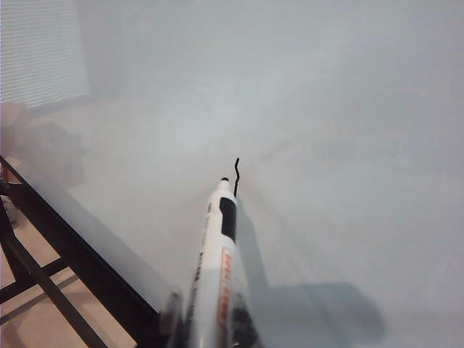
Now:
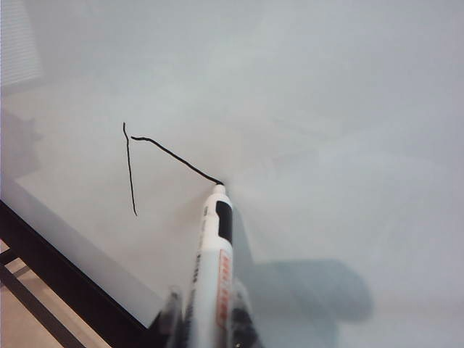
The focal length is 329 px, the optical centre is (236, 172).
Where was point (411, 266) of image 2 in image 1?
out of view
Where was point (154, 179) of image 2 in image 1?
[265, 221]
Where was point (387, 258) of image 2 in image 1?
out of view
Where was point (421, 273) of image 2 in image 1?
out of view
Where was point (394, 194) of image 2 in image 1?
out of view
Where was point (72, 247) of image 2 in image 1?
[139, 275]
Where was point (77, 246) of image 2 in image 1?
[146, 276]
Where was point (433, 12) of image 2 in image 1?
out of view
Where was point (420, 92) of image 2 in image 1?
out of view
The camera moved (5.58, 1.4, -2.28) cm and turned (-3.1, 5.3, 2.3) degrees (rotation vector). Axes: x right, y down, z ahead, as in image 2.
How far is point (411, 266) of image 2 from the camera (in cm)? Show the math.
Same point in image 1: out of view, so can't triangulate
Depth by eye ≈ 13.7 cm
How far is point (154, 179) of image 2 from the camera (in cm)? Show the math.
Same point in image 1: (265, 221)
Lens distortion: small
Without the rotation = (265, 221) rotated by (3.1, -5.3, -2.3) degrees = (236, 202)
Disparity in x = 236 − 154 = 82 px
Pixels from centre = 236 − 236 = 0 px
Depth = (focal length × move right − pixels from centre × move ahead) / disparity = (329 × 5.58 − 0 × (-2.28)) / 82 = (1835.82 − 0) / 82 = 1835.82 / 82 = 22.4 cm
